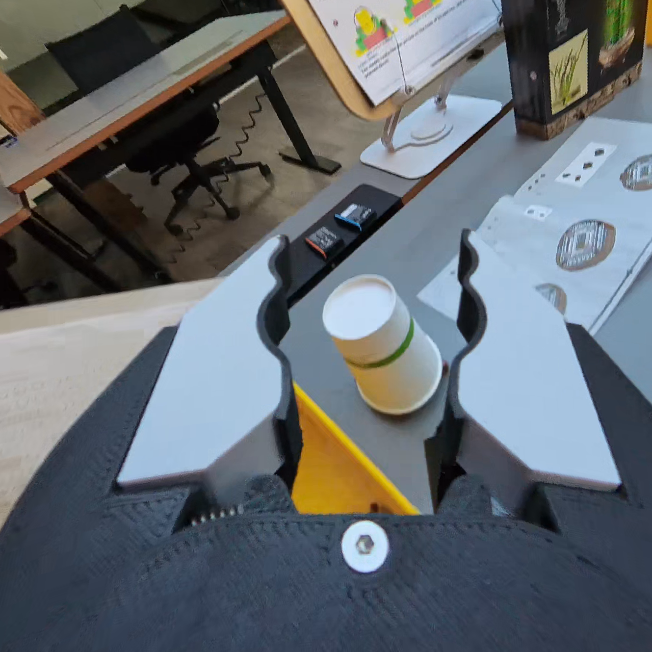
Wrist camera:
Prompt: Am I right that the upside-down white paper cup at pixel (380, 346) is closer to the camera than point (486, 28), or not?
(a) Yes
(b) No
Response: a

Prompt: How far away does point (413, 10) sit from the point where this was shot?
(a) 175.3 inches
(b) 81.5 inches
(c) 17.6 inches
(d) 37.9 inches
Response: c

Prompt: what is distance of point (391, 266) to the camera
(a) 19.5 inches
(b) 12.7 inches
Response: a

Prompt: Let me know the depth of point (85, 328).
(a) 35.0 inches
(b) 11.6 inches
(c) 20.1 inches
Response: b

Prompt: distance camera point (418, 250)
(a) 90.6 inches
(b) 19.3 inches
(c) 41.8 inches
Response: b

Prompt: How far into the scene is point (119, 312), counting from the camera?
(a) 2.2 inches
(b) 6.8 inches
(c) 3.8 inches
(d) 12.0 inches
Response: d

